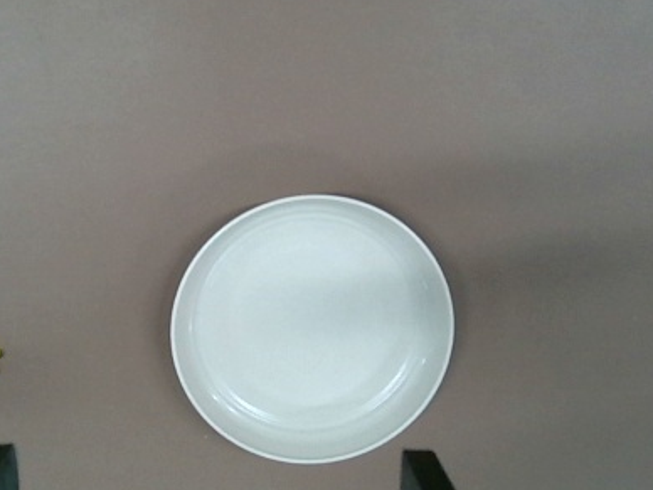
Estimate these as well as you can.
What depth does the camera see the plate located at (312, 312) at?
47.2 centimetres

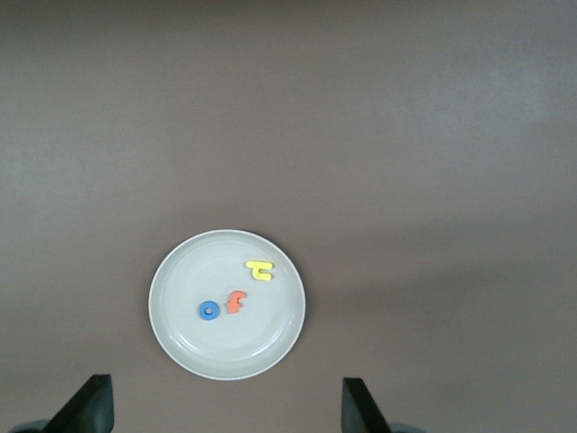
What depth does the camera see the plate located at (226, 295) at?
51.2 centimetres

